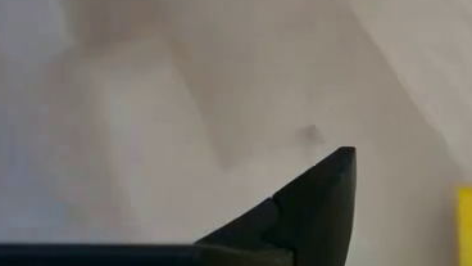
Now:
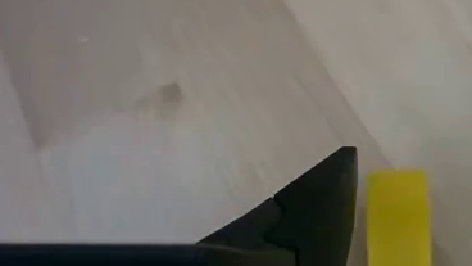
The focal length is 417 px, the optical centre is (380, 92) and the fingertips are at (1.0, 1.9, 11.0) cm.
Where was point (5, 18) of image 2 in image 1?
[195, 82]
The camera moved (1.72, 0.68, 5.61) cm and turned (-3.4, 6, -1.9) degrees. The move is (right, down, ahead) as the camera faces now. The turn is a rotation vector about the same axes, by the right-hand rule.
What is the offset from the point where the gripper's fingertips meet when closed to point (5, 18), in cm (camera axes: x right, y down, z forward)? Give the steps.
Match in image 1: (195, 82)
Lens distortion: small
Corrected for the turn = (195, 82) rotated by (3.4, -6, 1.9) degrees = (140, 49)
Shift in x = 140 - 5 = 135 px
Pixels from centre = 140 - 380 = -240 px
Depth = (focal length · move right - pixels from centre · move ahead) / shift = (417 · 1.72 - (-240) · 5.61) / 135 = (717.24 - (-1346.4)) / 135 = 2063.64 / 135 = 15.3 cm
Right of the camera ≈ -14.0 cm
Down from the camera ≈ -2.8 cm
From the fingertips = (right, down, depth) - fingertips = (-14.0, -2.8, 15.3) - (1.0, 1.9, 11.0) = (-15.0, -4.7, 4.3) cm
Between the fingers? no
